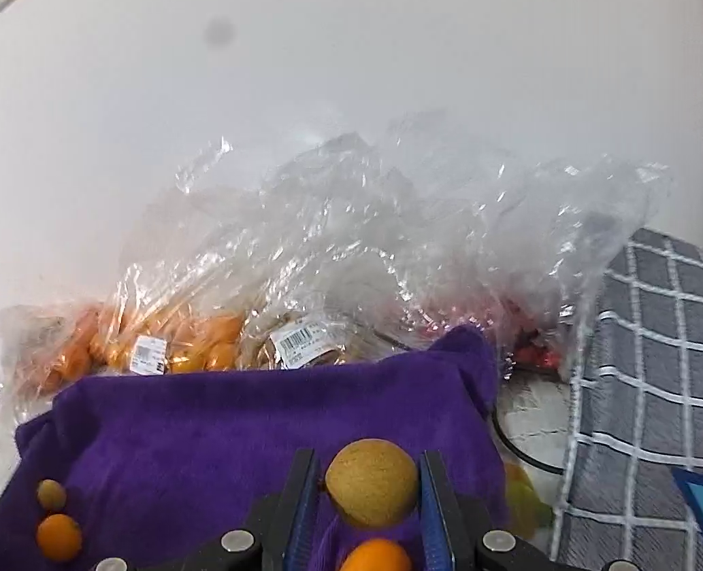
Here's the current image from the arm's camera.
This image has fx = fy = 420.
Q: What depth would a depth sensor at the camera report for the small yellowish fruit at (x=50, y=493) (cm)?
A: It's roughly 22.1 centimeters from the lens.
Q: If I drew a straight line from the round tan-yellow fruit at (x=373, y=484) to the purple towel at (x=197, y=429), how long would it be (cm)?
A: Best guess: 23.6 centimeters.
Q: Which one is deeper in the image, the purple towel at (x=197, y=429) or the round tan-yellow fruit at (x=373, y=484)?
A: It's the purple towel.
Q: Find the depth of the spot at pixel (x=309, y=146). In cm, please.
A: About 38.6 centimeters.
